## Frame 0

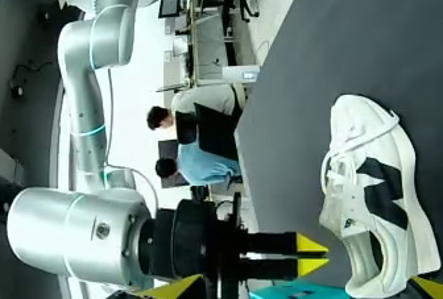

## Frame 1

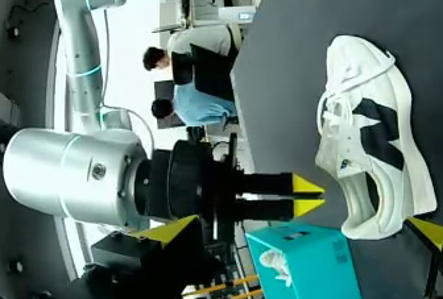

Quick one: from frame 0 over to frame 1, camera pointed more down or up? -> down
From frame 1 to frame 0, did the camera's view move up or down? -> up
